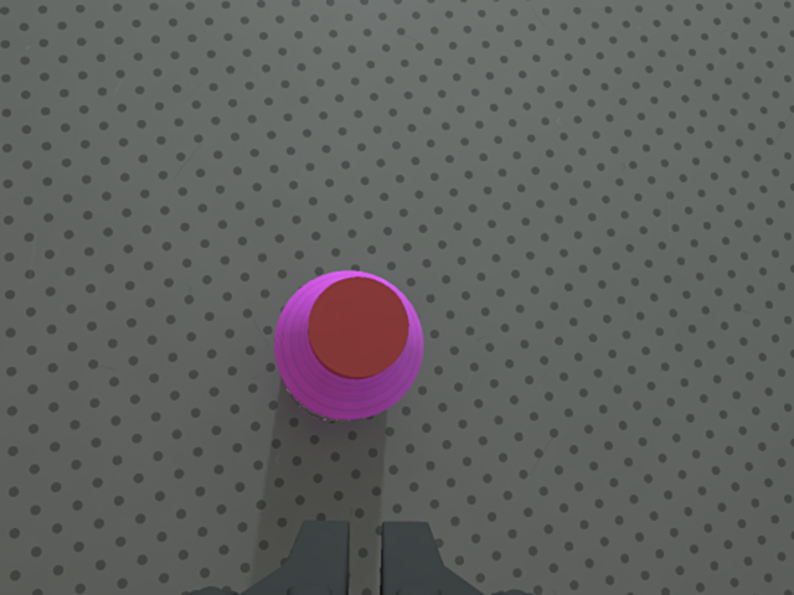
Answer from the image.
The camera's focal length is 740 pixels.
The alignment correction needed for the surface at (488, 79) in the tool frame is 6 cm right and 4 cm up.
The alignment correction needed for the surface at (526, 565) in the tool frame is 7 cm right and 18 cm down.
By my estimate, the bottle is 22 cm from the camera.
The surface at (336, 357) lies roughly 9 cm from the fingertips.
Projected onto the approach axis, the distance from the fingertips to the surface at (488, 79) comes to 32 cm.
